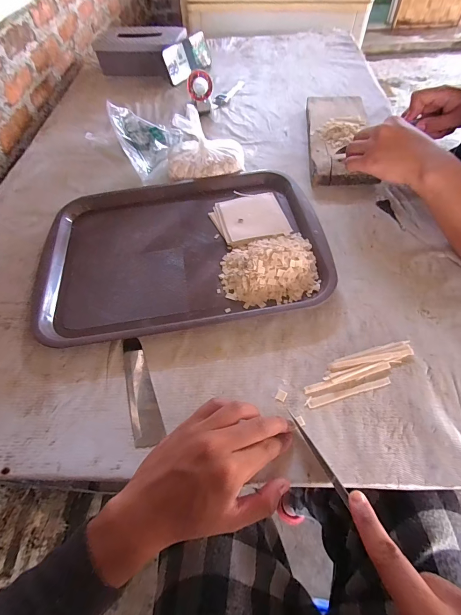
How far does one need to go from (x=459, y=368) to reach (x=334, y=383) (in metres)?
0.147

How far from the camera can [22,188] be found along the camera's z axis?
597 millimetres

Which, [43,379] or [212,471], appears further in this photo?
[43,379]

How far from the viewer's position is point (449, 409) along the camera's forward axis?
0.330 metres

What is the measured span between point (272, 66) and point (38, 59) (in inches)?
25.35

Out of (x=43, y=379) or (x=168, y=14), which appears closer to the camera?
(x=43, y=379)

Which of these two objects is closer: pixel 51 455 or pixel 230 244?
pixel 51 455

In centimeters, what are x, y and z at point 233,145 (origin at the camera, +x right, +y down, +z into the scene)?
(0.6, -31.3, 59.2)

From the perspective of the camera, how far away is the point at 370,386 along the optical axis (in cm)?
34.7

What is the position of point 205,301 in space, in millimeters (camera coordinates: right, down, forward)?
(-35, -9, 424)

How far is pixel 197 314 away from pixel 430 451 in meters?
0.300

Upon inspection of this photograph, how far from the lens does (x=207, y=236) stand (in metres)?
0.497

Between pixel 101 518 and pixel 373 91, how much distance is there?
97.4 cm

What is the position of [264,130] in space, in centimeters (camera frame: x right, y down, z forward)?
(7.6, -39.2, 67.7)

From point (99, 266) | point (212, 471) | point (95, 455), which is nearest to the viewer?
point (212, 471)

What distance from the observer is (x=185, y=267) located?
457mm

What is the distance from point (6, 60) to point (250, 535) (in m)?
1.109

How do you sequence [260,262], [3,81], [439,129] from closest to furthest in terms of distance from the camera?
[260,262]
[439,129]
[3,81]

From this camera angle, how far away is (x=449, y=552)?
1.148ft

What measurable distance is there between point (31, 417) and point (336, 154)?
0.626 metres

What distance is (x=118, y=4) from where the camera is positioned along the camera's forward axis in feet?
4.600

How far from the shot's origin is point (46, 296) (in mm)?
434

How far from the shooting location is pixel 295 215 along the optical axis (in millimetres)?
502
